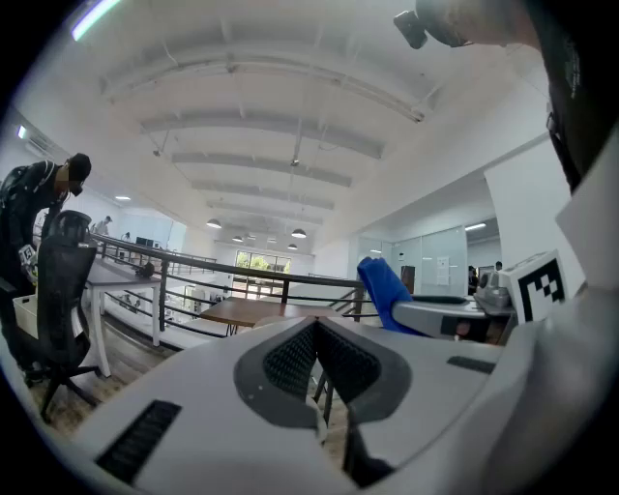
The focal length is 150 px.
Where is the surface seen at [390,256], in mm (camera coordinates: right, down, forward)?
(2616, 337, 4558)

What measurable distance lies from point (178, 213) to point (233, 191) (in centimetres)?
208.8

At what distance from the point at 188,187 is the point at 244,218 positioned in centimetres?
245.6

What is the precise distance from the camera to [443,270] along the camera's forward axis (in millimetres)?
2733

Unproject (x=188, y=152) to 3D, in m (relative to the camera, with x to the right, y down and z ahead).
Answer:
(-3.285, -2.509, 2.773)

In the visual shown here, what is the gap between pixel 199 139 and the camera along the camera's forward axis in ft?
7.990

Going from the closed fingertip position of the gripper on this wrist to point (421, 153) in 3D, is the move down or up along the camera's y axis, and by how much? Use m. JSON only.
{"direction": "up", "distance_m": 1.406}

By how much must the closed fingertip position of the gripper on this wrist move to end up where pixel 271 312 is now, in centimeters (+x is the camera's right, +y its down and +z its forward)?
(-30.6, 43.1, 88.5)

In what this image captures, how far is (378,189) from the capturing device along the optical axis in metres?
2.672

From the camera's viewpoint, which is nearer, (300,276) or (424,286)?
(300,276)

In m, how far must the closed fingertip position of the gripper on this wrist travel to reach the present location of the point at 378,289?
0.085

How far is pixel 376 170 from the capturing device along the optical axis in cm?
279.3

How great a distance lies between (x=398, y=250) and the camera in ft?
14.038

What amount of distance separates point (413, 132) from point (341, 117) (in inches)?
50.32

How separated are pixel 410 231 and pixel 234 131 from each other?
16.067 ft

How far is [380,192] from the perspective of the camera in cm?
258.5

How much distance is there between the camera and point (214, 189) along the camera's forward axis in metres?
4.252

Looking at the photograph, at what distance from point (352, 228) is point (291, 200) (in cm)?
247.8

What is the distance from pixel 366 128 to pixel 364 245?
321.4cm

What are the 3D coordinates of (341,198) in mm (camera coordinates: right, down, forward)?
(991, -1604, 4689)

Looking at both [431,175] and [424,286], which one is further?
[424,286]

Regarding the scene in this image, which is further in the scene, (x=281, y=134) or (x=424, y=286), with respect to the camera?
(x=424, y=286)

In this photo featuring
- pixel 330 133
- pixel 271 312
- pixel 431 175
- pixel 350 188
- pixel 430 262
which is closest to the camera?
pixel 271 312

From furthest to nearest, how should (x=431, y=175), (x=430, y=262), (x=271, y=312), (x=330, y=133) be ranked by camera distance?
(x=430, y=262) > (x=330, y=133) > (x=431, y=175) > (x=271, y=312)

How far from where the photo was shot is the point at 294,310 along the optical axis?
116.8cm

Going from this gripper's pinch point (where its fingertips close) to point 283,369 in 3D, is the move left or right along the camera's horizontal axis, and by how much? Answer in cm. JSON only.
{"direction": "left", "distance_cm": 2.3}

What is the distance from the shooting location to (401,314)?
0.140m
